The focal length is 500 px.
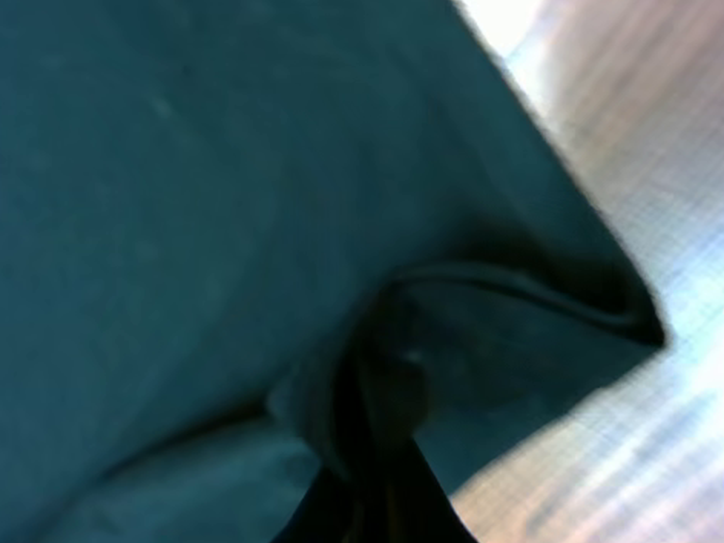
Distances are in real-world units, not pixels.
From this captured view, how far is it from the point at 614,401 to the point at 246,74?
141mm

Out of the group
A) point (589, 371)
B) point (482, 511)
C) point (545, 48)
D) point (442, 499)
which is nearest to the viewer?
point (442, 499)

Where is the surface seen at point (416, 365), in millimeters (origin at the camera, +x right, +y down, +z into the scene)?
(15, 26, 139)

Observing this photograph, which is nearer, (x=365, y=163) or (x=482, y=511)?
(x=365, y=163)

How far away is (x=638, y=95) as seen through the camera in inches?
4.61

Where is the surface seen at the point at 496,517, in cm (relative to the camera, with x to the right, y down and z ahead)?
(4.7, 8.6, 17.1)

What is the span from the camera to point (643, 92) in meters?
0.12

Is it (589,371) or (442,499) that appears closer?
(442,499)

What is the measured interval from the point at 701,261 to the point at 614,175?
3.2 cm

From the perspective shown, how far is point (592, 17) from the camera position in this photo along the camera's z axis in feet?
0.38

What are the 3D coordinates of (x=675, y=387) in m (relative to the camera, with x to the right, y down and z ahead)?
(0.089, 0.033, 0.138)

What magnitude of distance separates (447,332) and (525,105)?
2.49 inches

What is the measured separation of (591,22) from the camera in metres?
0.12

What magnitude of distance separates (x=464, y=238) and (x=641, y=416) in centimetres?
7.5

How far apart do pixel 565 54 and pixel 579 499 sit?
0.14 meters

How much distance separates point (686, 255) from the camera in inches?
4.95

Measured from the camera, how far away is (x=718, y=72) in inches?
4.37

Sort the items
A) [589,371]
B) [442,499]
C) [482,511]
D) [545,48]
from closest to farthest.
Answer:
[442,499] < [545,48] < [589,371] < [482,511]

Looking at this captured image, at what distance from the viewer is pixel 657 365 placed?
0.14 metres

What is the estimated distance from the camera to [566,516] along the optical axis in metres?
0.16

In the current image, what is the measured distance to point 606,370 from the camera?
0.460 feet
